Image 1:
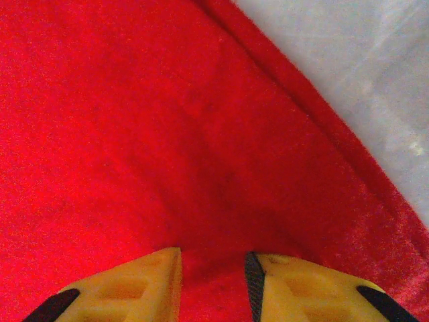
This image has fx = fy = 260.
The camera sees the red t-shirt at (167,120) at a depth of 79 millimeters.
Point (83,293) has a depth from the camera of 62 millimeters.
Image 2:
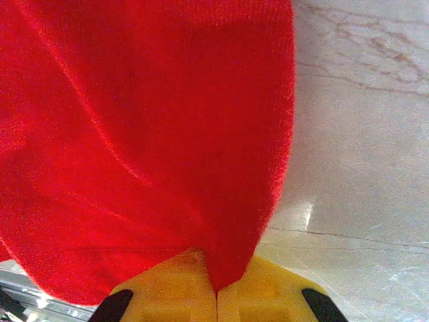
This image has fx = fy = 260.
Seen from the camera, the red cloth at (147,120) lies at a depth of 67 millimeters.
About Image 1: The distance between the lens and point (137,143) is 84 millimeters.
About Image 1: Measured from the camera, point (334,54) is 58 millimeters away.
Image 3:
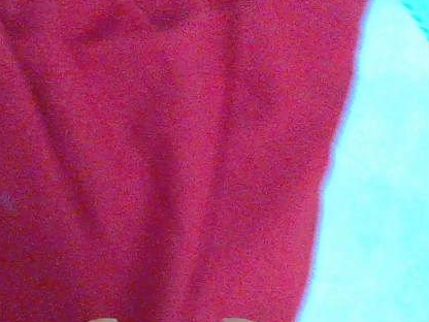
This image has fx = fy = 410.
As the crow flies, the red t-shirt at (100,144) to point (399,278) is 215 millimeters.
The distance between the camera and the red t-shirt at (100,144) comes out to 131 millimeters.
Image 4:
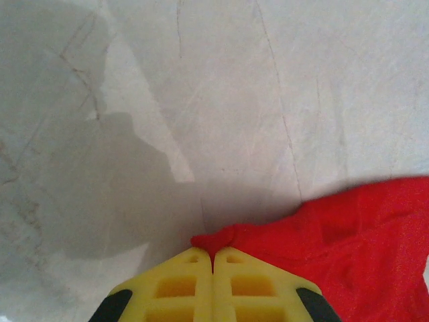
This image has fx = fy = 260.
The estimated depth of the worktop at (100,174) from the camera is 80 millimeters.
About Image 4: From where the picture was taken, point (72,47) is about 66 millimeters away.
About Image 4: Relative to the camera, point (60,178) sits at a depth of 74 millimeters.
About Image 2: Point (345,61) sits 47 millimeters from the camera.
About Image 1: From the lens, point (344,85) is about 60 millimeters away.
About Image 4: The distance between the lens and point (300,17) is 98 millimeters.
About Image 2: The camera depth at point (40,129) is 83 millimeters.
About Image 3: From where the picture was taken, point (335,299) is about 220 millimeters away.
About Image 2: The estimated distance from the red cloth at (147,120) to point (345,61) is 46 millimeters.
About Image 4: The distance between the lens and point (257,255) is 116 millimeters.
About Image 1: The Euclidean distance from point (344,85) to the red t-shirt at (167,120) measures 48 millimeters.
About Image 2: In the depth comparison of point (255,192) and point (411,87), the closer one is point (411,87).
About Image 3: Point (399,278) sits 261 millimeters from the camera.
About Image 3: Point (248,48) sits 169 millimeters from the camera.
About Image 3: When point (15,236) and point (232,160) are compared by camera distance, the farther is point (232,160).
